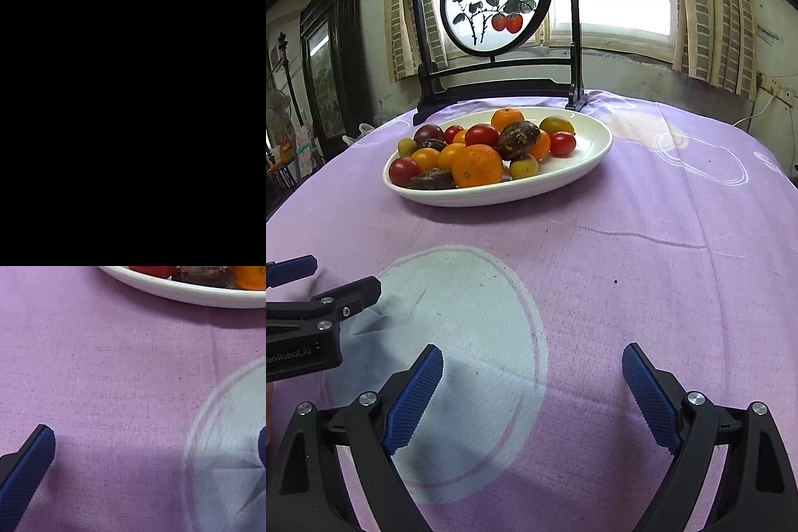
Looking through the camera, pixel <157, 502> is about 12 cm away.
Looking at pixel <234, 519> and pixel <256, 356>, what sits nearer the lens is pixel <234, 519>.
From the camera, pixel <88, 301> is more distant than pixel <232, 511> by 7 cm.
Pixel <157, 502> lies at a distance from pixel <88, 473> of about 4 cm.
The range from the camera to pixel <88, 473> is 13 cm.
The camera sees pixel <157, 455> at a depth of 13 cm.
